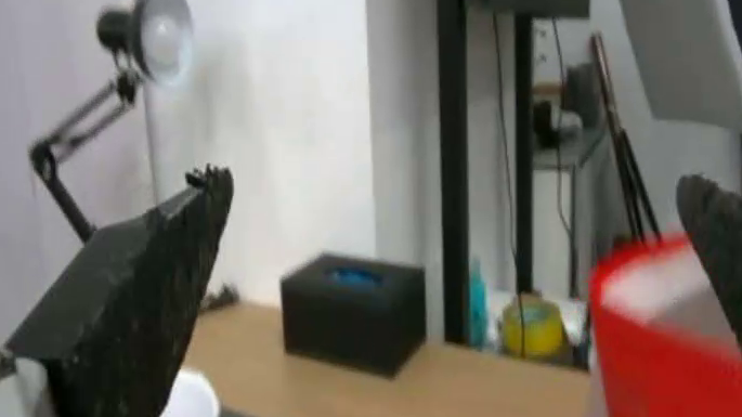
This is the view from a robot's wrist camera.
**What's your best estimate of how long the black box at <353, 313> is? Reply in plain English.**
Somewhere around 22.9 centimetres.

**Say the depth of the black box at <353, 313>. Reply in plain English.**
78.0 centimetres, roughly.

